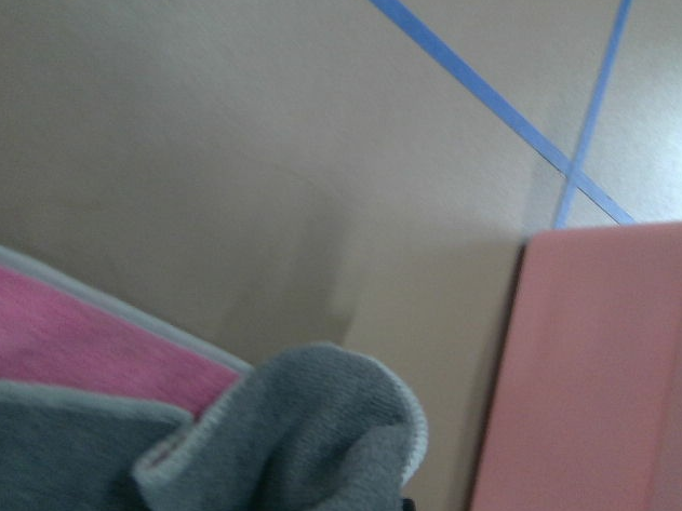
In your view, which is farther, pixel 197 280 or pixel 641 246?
pixel 641 246

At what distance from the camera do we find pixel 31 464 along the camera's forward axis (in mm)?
142

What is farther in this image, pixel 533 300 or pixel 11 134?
pixel 533 300

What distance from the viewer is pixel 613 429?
0.691 ft

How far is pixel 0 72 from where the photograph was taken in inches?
5.70

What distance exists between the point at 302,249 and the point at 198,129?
0.06 m

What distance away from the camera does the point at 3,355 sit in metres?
0.15

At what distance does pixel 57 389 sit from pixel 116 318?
0.03 m

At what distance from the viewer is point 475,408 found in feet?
0.86

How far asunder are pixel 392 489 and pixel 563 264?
6.13 inches

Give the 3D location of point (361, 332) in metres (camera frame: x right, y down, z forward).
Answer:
(0.009, 0.034, 0.220)

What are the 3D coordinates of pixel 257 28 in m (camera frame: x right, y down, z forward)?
(-0.031, -0.084, 0.186)

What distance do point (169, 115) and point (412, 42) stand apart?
11.7 centimetres

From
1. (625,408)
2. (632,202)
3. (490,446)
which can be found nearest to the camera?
(625,408)

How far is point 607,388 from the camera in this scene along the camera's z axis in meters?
0.22

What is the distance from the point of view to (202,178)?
7.03 inches

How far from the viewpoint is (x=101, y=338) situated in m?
0.16

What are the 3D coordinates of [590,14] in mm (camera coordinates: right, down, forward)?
(149, -144, 297)

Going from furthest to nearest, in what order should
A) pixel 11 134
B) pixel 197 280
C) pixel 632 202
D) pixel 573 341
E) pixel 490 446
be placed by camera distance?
pixel 632 202, pixel 490 446, pixel 573 341, pixel 197 280, pixel 11 134

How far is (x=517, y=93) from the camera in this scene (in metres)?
0.27

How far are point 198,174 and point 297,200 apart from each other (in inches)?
1.59

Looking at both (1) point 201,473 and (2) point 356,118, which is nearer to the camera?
(1) point 201,473

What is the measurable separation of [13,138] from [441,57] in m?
0.18
